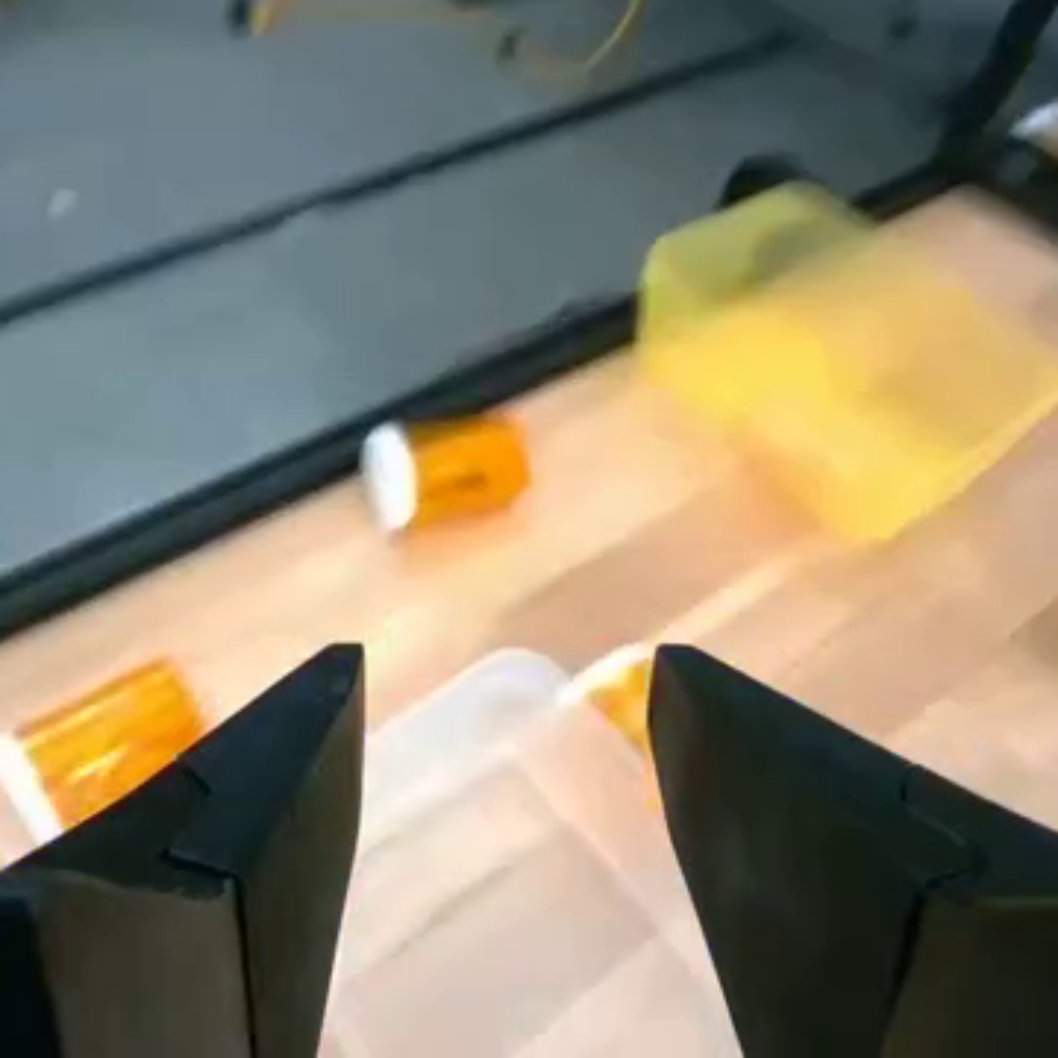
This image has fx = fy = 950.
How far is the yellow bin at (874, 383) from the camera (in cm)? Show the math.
Physical span ≈ 19.7 cm
Edges: (693, 225), (980, 472)
Apparent span = √((980 - 693)² + (472 - 225)²) = 379 px
Distance = focal length · physical span / apparent span = 950 · 19.7 / 379 = 49.4 cm
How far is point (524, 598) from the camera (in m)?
0.453
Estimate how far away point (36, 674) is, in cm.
40.6
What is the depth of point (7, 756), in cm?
36.7
